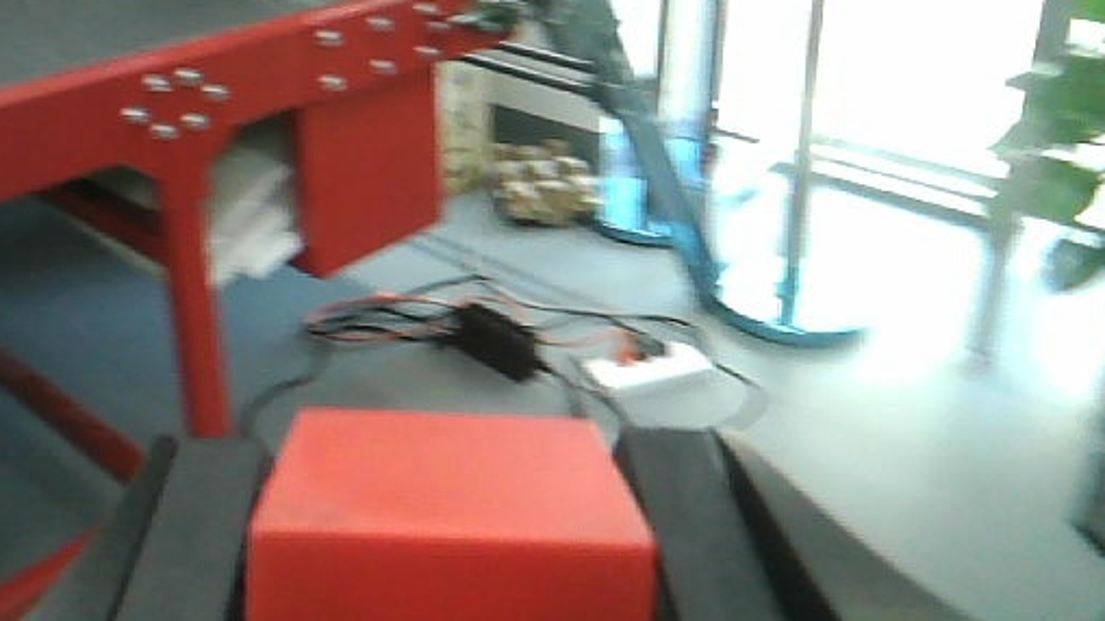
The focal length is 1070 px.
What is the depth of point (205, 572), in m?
0.09
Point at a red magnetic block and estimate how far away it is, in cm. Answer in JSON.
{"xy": [452, 567], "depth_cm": 8.6}
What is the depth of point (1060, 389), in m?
1.90
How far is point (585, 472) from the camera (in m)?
0.10
